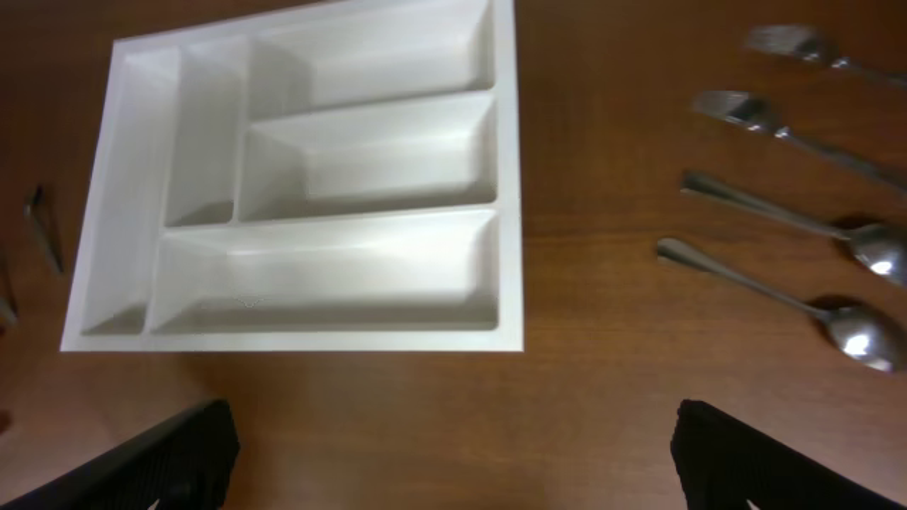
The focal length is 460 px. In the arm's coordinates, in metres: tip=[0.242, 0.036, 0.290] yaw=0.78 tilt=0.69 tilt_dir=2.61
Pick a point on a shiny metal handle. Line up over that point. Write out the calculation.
Shiny metal handle: at (703, 184)
Going straight down, the gripper lands at: (525, 377)
Gap right in the image: about 0.153 m
Gap up in the image: about 0.157 m
Image right, in the arm's axes = (cos(yaw), sin(yaw)) = (cos(0.78), sin(0.78)) = (0.711, 0.703)
Image up, in the arm's axes = (-sin(yaw), cos(yaw)) = (-0.703, 0.711)
Move = gap right * image right + gap up * image up = 0.153 * (0.711, 0.703) + 0.157 * (-0.703, 0.711) = (-0.002, 0.219) m
Target = tip + move = (0.242, 0.036) + (-0.002, 0.219) = (0.240, 0.255) m
Distance to move = sqrt((-0.002)^2 + 0.219^2) = 0.219 m
Lined up before the move (within 0.02 m)? 0.219 >= 0.02, so no
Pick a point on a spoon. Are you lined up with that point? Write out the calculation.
Spoon: at (868, 337)
Going straight down, the gripper lands at: (525, 377)
Gap right in the image: about 0.246 m
Gap up in the image: about 0.030 m
Image right, in the arm's axes = (cos(yaw), sin(yaw)) = (cos(0.78), sin(0.78)) = (0.711, 0.703)
Image up, in the arm's axes = (-sin(yaw), cos(yaw)) = (-0.703, 0.711)
Move = gap right * image right + gap up * image up = 0.246 * (0.711, 0.703) + 0.030 * (-0.703, 0.711) = (0.154, 0.194) m
Target = tip + move = (0.242, 0.036) + (0.154, 0.194) = (0.396, 0.230) m
Distance to move = sqrt(0.154^2 + 0.194^2) = 0.248 m
Lined up (within 0.02 m)? 0.248 >= 0.02, so no
